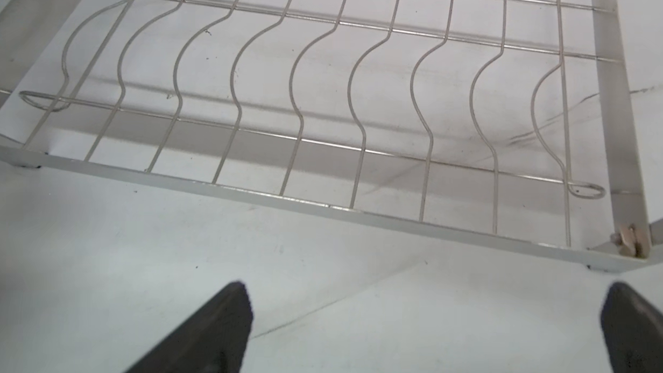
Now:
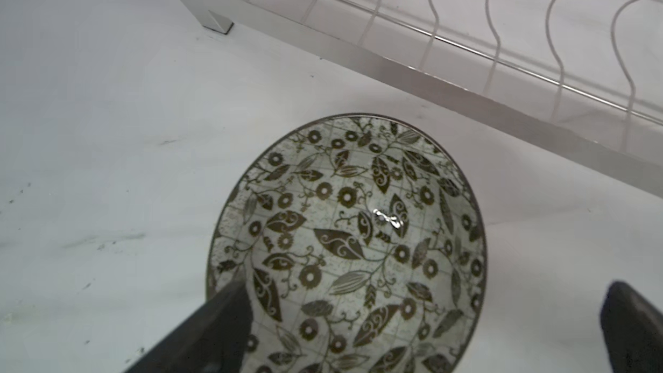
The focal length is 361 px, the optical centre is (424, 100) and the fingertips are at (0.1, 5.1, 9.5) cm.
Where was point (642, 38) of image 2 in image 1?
[440, 84]
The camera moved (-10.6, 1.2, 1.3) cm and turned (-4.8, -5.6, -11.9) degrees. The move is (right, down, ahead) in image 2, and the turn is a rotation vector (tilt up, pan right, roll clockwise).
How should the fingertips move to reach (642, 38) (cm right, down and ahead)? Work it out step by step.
Match in image 1: (440, 84)
Lens distortion: small
Without the rotation = (440, 84) rotated by (4.8, 5.6, 11.9) degrees = (482, 61)
Shift in x = 482 - 642 = -160 px
Pixels from centre = 482 - 424 = 58 px
Depth = (focal length · move right - pixels from centre · move ahead) / shift = (361 · (-10.6) - 58 · 1.3) / (-160) = (-3826.6 - 75.4) / (-160) = -3902 / (-160) = 24.4 cm
Right of the camera ≈ 14.8 cm
Down from the camera ≈ -3.9 cm
Offset = (right, down, depth) - fingertips = (14.8, -3.9, 24.4) - (0.1, 5.1, 9.5) = (14.7, -9.0, 14.9) cm
Would the fingertips close on that exact spot? no
